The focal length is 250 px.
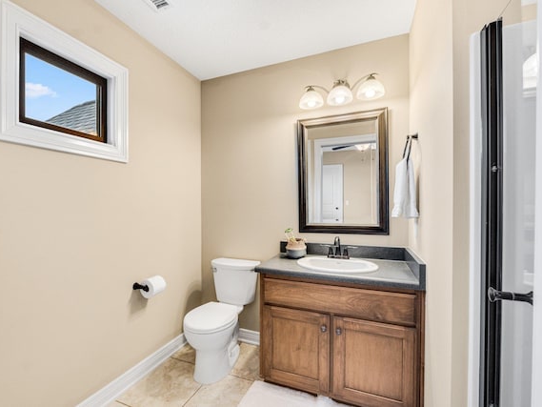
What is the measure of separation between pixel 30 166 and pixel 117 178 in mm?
483

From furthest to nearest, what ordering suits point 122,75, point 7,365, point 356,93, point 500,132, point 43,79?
1. point 356,93
2. point 122,75
3. point 43,79
4. point 7,365
5. point 500,132

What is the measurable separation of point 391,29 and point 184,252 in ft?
7.94

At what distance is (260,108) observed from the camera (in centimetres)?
232

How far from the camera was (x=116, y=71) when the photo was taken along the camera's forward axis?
167 cm

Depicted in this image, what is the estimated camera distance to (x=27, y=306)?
123cm

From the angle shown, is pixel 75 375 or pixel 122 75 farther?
pixel 122 75

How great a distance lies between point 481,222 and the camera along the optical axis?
0.87 metres

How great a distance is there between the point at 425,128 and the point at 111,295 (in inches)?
85.3

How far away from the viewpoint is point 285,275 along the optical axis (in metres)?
1.72

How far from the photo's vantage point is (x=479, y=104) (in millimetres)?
857

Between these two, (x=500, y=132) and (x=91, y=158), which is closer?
(x=500, y=132)

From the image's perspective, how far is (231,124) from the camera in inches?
95.4

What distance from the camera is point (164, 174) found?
208cm

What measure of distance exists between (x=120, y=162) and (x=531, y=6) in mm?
1965

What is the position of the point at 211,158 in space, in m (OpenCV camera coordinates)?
(-0.59, -0.45, 2.50)

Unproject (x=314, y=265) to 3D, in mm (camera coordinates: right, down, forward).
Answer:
(333, 476, 1966)

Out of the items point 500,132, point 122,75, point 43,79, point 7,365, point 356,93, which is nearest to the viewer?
point 500,132

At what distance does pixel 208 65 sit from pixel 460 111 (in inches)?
79.3

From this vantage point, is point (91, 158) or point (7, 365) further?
point (91, 158)

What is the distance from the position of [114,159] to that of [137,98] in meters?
0.52

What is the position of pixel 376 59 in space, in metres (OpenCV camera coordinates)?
(0.82, -1.12, 2.00)

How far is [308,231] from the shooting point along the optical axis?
2183 mm
